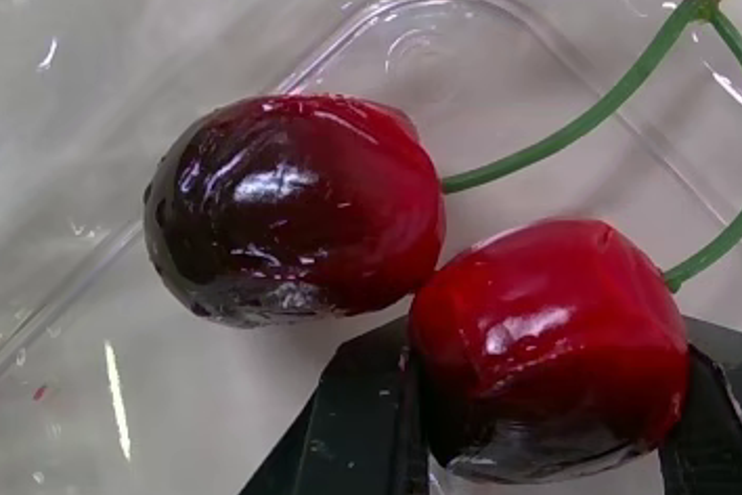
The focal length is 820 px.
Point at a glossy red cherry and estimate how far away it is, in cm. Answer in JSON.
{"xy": [292, 206], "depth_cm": 8.2}
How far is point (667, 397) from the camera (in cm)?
8.0
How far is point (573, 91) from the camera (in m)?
0.109
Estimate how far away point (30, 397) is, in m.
0.105
